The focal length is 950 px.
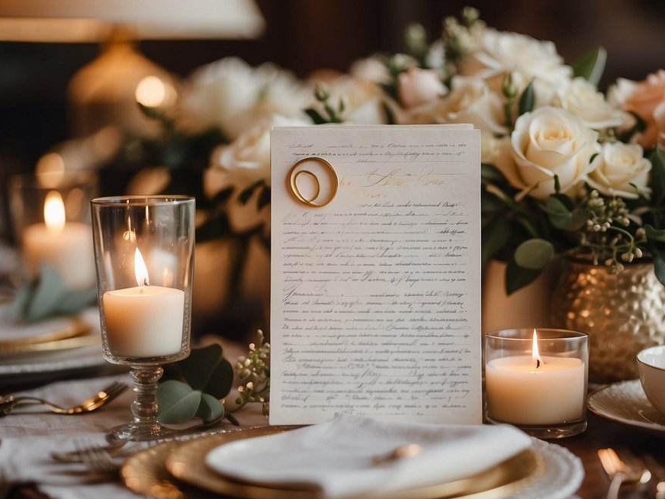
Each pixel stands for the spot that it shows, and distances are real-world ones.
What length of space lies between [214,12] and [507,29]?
329 cm

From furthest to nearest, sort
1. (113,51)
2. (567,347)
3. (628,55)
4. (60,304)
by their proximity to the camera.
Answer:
(628,55) > (113,51) > (60,304) > (567,347)

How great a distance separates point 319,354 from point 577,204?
32 centimetres

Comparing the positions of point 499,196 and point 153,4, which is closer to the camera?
point 499,196

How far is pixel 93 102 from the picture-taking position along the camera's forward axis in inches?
83.0

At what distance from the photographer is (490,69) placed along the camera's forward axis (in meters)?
1.10

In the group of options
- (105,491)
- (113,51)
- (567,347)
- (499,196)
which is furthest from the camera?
(113,51)

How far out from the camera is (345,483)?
2.04 feet

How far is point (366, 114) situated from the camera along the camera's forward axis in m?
1.16

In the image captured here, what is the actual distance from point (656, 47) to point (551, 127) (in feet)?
10.8

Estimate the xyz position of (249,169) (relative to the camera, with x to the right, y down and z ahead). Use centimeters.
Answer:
(-10, -9, 112)

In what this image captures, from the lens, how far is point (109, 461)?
75cm

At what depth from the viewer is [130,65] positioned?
210cm

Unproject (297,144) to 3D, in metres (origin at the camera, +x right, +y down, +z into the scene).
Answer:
(-0.03, -0.10, 0.88)

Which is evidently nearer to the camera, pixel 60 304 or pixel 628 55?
pixel 60 304

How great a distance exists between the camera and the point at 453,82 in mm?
1138

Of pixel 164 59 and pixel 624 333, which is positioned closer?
pixel 624 333

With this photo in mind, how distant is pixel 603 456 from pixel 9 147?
4430 millimetres

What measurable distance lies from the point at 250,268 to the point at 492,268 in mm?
441

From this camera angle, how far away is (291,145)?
2.87ft

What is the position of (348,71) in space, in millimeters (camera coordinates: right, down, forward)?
(93, -1005, 5327)

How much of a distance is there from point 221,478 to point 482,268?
17.2 inches

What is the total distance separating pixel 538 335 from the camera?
2.84ft
